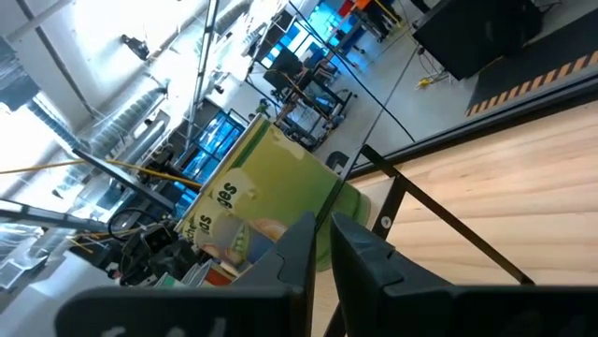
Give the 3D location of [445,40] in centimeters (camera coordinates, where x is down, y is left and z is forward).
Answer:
(-92.7, -106.2, 215.0)

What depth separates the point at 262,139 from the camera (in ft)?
0.631

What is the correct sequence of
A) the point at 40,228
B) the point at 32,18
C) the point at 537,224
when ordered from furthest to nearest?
the point at 40,228 → the point at 32,18 → the point at 537,224

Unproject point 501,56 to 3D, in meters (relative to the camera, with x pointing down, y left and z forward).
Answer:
(-0.799, -1.436, 2.109)

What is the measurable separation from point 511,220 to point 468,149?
145 mm

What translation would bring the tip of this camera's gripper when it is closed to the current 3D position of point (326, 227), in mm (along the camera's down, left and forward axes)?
(17, -9, 84)

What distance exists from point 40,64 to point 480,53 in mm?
3822

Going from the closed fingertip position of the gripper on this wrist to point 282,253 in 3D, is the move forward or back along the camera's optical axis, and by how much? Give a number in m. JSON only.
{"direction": "back", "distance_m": 0.036}

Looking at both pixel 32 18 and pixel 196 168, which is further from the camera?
pixel 196 168

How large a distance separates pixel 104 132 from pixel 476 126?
4.694 metres

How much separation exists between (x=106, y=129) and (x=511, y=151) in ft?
15.534

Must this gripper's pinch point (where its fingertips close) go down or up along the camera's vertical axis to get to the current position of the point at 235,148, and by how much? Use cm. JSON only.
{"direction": "up", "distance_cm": 3.2}

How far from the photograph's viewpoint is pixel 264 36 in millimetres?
4518

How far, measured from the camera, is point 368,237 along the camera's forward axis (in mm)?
82

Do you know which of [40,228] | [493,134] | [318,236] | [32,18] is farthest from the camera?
[40,228]

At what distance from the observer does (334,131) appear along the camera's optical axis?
4.705 meters

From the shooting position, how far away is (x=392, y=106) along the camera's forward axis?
3421 millimetres

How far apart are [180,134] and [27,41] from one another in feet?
6.925

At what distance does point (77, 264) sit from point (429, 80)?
4841 millimetres

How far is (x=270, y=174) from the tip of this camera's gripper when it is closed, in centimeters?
8.5

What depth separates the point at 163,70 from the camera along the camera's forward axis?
444.4cm

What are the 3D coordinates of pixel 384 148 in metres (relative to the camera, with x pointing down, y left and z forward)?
(-0.213, -0.835, 2.879)

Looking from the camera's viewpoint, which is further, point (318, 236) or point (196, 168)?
point (196, 168)

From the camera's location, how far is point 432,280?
0.060m

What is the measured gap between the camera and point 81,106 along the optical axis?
3.719 metres

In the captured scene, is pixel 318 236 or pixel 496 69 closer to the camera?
pixel 318 236

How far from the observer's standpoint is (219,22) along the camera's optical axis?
14.820ft
